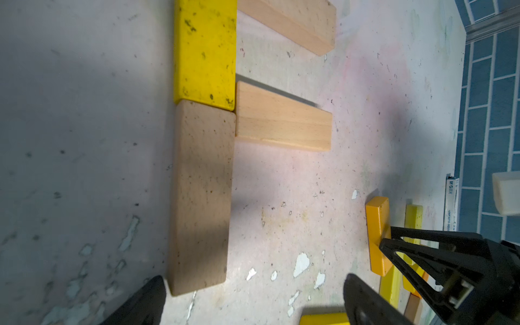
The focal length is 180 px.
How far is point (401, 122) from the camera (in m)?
0.270
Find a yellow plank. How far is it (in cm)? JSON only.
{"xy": [390, 281], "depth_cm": 24.6}
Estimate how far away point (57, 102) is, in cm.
7.1
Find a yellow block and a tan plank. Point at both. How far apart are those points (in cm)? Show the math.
Yellow block: pixel (204, 27), depth ≈ 8.9 cm
Tan plank: pixel (204, 124), depth ≈ 9.2 cm
Gap across the image ≈ 4.4 cm
Depth gap = 9.2 - 8.9 = 0.3 cm
Distance = √(gap across the image² + depth gap²) = √(4.4² + 0.3²) = 4.4 cm
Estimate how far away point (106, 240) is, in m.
0.082
